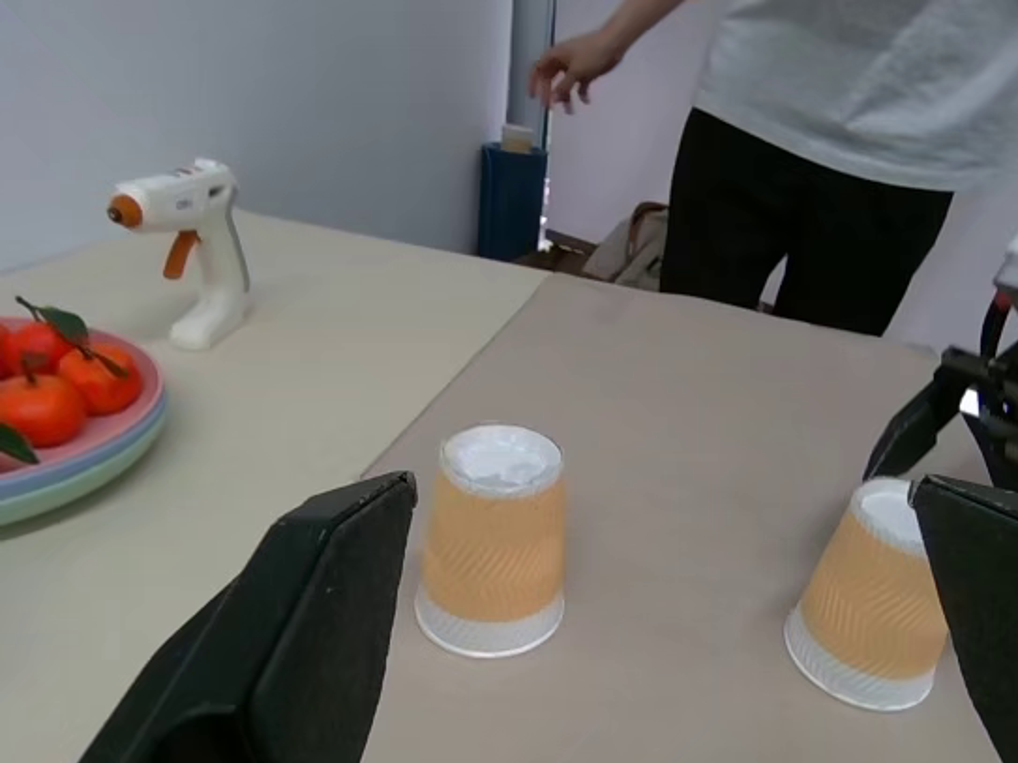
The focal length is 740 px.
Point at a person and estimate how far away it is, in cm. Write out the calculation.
Position in the image: (844, 132)
Endpoints: (693, 105), (988, 173)
Size in the image = sqrt((988 - 693)^2 + (173 - 105)^2) = 303 px
Physical size: about 33.8 cm
Distance from the camera = focal length * physical size / size in the image = 740 * 33.8 / 303 = 82.5 cm
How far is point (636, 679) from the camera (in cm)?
33.2
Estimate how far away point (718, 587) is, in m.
0.39
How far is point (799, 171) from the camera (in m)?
0.84
